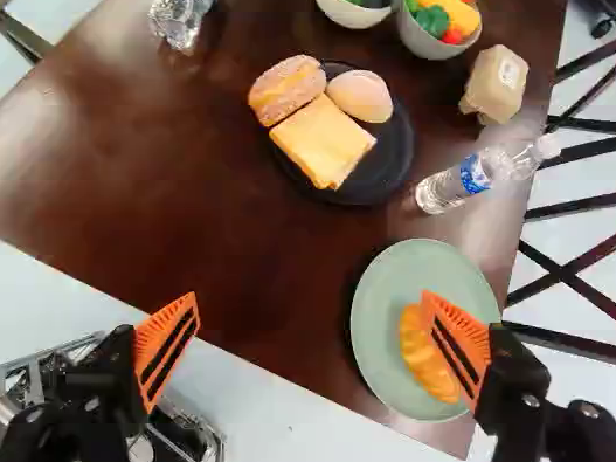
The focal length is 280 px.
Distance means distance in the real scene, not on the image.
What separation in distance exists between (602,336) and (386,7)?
206.7 centimetres

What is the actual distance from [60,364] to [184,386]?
0.413m

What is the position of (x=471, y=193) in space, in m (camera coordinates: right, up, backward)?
(0.223, 0.050, -0.380)

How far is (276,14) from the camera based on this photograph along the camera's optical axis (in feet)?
1.530

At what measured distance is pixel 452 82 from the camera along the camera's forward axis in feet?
1.791

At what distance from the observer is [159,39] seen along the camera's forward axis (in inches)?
15.84

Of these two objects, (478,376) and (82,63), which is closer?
(478,376)

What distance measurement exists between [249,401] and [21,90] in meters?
1.039

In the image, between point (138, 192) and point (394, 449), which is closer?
point (138, 192)

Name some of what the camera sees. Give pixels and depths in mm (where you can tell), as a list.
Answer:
- sandwich-like slice (323, 140): 405 mm
- small beige box (495, 85): 482 mm
- water bottle (483, 174)
- table (135, 170): 364 mm
- black plate (390, 165): 464 mm
- green plate (381, 308): 409 mm

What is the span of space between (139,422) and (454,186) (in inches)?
16.43

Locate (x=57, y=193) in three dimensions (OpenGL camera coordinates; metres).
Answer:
(-0.304, 0.045, -0.335)

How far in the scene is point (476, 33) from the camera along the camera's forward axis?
19.80 inches

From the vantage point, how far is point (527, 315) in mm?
1373

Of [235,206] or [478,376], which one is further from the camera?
[235,206]

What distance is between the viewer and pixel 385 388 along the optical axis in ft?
1.242

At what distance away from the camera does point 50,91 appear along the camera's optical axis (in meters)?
0.353

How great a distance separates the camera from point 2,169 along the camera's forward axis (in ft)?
1.060
